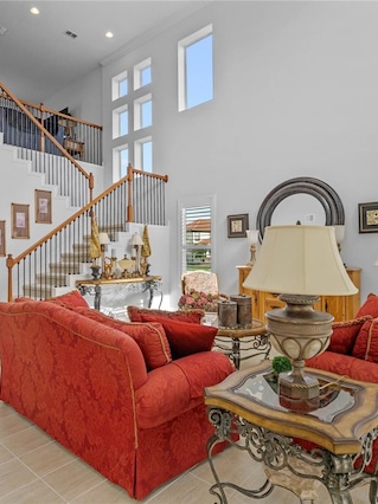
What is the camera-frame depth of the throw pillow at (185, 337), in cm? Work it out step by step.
Edges: (164, 330), (217, 330)
Physical size across the line of sight ≈ 34.0 cm
Size in pixels = 217 - 164 = 53 px
Focal length ≈ 380 px
Distance from the camera = focal length * physical size / size in pixels = 380 * 34.0 / 53 = 243.8 cm
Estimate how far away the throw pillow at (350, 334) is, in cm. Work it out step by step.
Edges: (367, 315), (344, 354)
Physical size across the line of sight ≈ 29.1 cm
Size in pixels = sqrt((367 - 344)^2 + (354 - 315)^2) = 45 px
Distance from the camera = focal length * physical size / size in pixels = 380 * 29.1 / 45 = 245.7 cm
